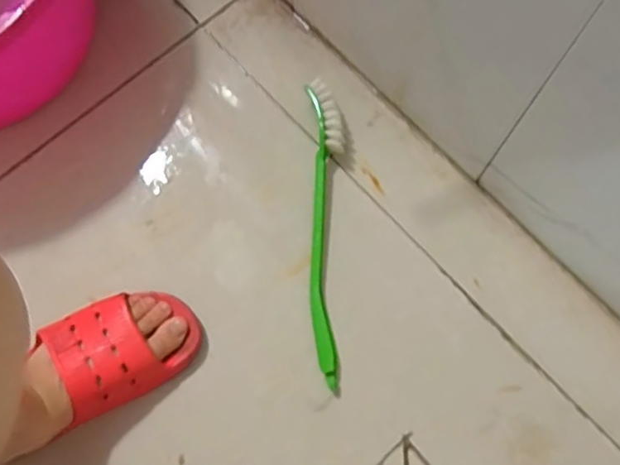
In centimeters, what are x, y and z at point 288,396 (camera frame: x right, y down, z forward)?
(-2.2, 16.8, 61.4)

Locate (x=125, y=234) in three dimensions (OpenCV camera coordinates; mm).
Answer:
(-205, 2, 674)

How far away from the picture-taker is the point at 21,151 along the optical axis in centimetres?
70.1

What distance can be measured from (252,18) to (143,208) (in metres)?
0.268

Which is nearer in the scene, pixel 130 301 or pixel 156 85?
pixel 130 301

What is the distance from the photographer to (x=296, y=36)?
28.56 inches

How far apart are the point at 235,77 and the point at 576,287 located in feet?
1.488

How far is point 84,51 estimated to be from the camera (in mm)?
680

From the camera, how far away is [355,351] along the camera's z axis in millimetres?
623

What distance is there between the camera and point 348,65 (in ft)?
2.318

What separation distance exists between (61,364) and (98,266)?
131mm

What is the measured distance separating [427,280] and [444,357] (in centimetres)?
8.2

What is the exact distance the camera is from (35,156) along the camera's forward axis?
69.8 centimetres

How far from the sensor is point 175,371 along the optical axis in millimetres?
612

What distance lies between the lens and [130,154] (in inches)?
27.78

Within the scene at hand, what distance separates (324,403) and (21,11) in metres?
0.463

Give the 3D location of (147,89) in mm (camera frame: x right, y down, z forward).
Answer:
(-194, -171, 722)

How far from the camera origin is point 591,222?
0.527 meters

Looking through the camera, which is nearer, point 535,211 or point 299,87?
point 535,211

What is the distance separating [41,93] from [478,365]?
1.822 feet

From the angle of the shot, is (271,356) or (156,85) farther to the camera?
(156,85)
